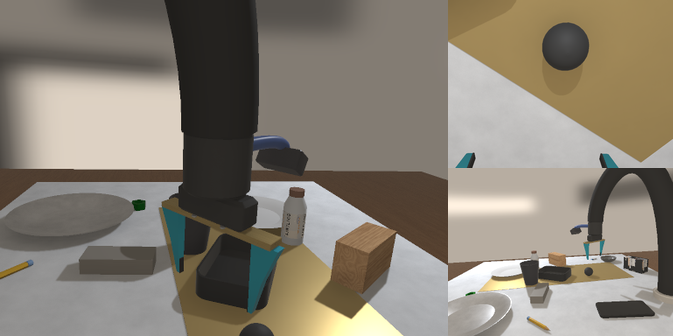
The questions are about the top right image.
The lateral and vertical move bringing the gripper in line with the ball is 23 mm to the right and 57 mm up.
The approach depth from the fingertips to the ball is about 64 mm.
